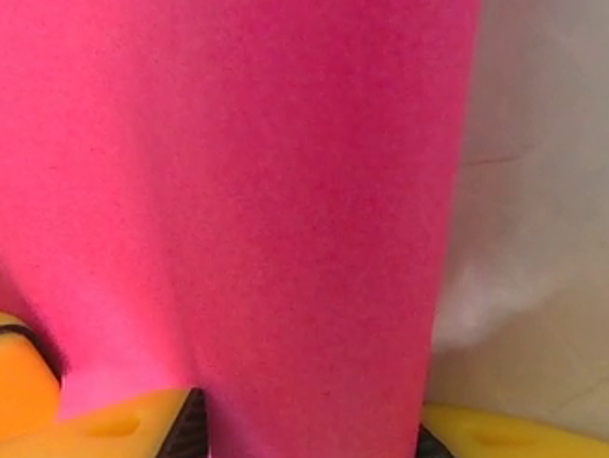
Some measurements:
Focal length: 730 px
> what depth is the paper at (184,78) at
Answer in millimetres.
Around 68 mm
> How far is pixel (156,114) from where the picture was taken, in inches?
Around 3 in
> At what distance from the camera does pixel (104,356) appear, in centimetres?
Around 11 cm
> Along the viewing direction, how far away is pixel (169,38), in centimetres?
Around 7 cm
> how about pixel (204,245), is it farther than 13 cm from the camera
No
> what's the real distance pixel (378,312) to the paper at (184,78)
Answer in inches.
Around 1 in
